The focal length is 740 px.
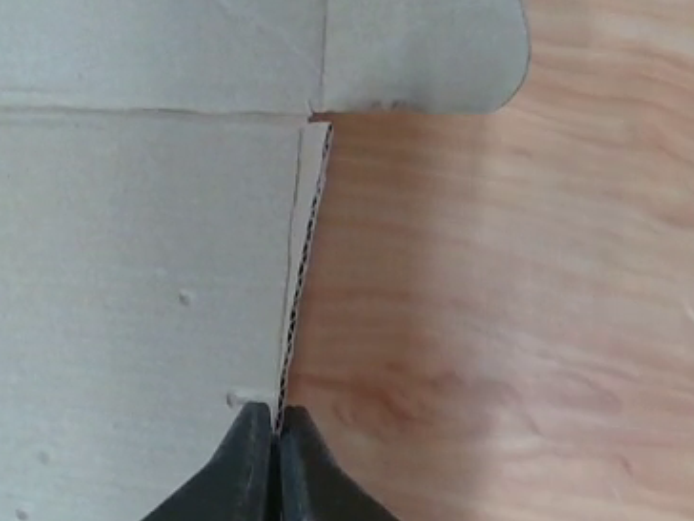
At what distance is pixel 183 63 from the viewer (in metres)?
0.212

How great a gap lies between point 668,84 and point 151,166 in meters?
0.143

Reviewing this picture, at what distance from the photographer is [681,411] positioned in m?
0.218

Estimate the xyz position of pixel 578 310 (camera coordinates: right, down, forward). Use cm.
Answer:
(6.6, 1.4, 21.7)

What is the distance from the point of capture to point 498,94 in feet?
0.694

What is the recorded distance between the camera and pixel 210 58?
211mm

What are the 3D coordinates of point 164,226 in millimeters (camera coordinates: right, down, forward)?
(-54, -10, 216)

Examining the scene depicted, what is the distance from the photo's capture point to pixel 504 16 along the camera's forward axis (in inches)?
8.21

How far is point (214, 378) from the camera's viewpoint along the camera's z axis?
0.714 ft

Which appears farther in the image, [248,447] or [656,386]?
[656,386]

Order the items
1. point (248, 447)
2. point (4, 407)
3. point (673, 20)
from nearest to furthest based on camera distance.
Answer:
point (248, 447), point (673, 20), point (4, 407)

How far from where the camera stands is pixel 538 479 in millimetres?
225

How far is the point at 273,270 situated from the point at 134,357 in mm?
51

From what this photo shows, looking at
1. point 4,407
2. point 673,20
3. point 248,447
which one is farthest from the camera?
point 4,407

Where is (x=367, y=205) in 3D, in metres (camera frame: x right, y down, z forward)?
(0.005, -0.016, 0.219)

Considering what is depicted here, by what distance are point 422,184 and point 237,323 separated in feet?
0.219

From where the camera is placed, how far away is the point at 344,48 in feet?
0.691

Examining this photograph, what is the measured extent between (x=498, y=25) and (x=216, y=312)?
111mm

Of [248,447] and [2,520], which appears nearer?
[248,447]

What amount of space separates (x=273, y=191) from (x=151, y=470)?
94mm

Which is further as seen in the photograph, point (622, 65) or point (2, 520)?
point (2, 520)

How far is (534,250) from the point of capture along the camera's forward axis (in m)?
0.216

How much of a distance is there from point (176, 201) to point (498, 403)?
11.2 centimetres
